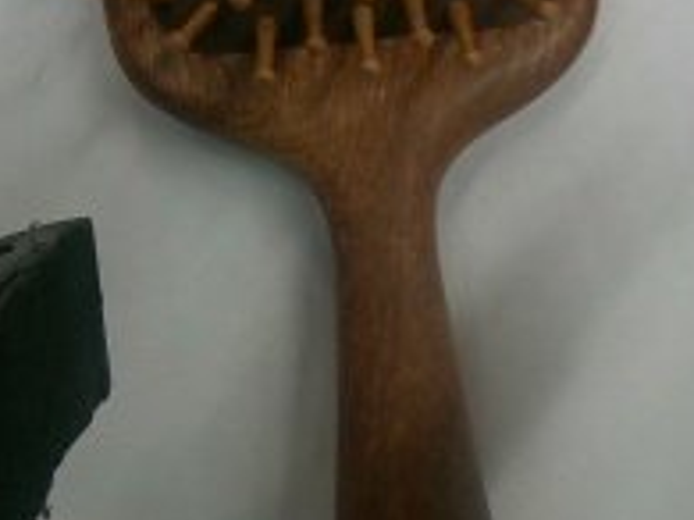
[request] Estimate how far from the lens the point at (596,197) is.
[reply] 0.140 meters.
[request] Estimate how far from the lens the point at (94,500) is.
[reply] 0.141 meters.
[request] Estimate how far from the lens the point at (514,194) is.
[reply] 0.140 meters.
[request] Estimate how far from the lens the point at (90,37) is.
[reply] 0.139 meters.
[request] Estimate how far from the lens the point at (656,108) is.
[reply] 0.140 meters.
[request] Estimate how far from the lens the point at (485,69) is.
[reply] 0.121 meters.
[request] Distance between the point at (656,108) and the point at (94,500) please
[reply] 0.124 meters.
